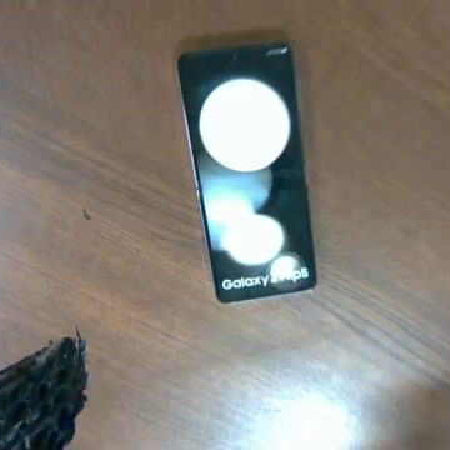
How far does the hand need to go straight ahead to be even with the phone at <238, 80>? approx. 197 millimeters
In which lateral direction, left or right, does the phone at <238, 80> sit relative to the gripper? left
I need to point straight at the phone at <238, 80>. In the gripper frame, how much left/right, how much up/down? left: 27 millimeters; up: 43 millimeters
